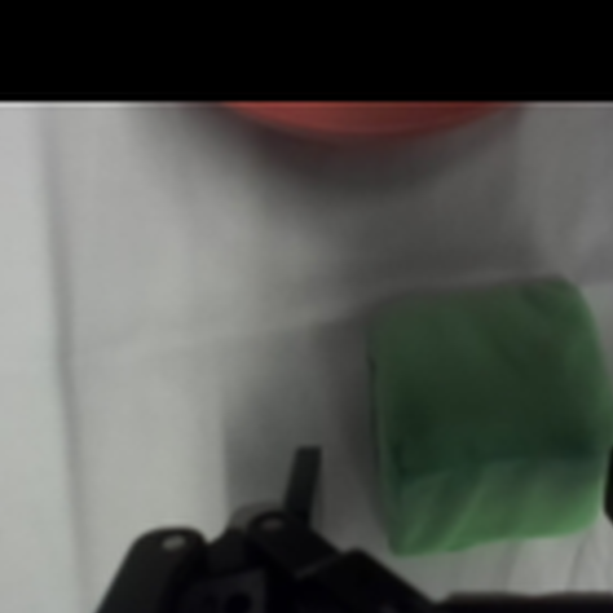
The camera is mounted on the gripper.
Looking through the camera, the green triangle at (487, 416) is about sixteen centimetres away.
Between pixel (443, 332) and pixel (28, 169), the one lying at greater depth is pixel (28, 169).
The camera sees pixel (434, 557) at a depth of twenty centimetres.
Pixel (359, 368) is at a depth of twenty centimetres.
When pixel (174, 385) and pixel (606, 421) are compared by camera distance, the farther is pixel (174, 385).
Looking through the camera, pixel (302, 249) is about twenty-one centimetres away.
